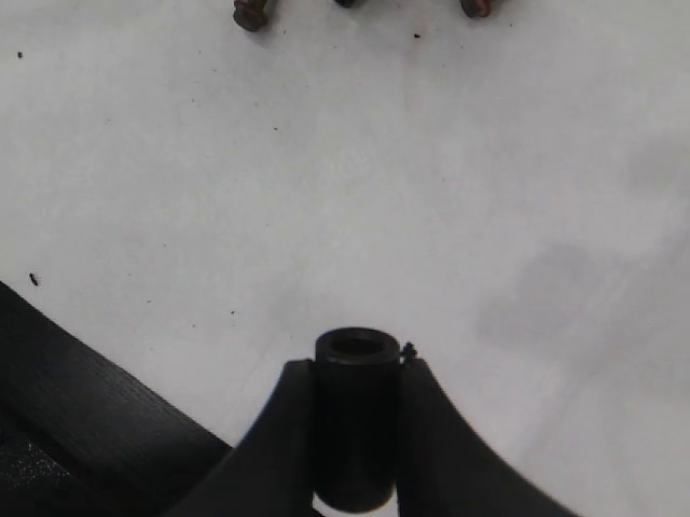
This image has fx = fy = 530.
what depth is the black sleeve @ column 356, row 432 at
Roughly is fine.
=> The black sleeve @ column 356, row 432 sits about 104 mm away.
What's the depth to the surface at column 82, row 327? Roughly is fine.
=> Roughly 312 mm.
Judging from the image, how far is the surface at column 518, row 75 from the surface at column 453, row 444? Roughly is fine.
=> My estimate is 250 mm.
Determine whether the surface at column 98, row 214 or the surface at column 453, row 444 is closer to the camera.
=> Looks like the surface at column 453, row 444.
